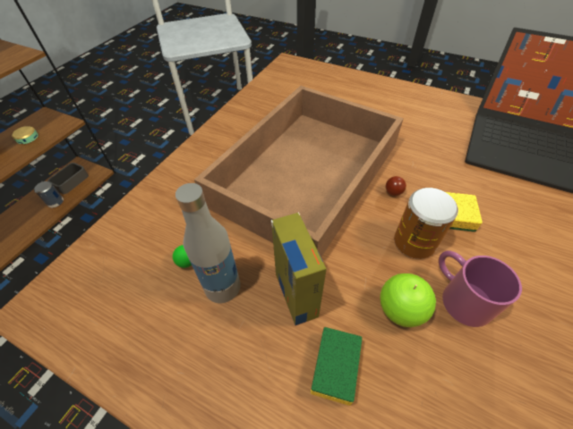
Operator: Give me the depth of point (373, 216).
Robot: I'd say 64 cm.
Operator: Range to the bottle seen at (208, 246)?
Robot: I'd say 42 cm.
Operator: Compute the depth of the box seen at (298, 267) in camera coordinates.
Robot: The depth is 40 cm.
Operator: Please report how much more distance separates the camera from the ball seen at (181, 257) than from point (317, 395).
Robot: The ball seen at (181, 257) is farther by 10 cm.
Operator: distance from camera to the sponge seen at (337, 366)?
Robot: It's about 44 cm away.
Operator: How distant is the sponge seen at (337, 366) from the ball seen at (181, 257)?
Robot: Around 30 cm, point to point.
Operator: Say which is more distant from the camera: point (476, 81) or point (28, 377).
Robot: Point (476, 81).
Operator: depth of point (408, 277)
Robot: It's about 48 cm away.
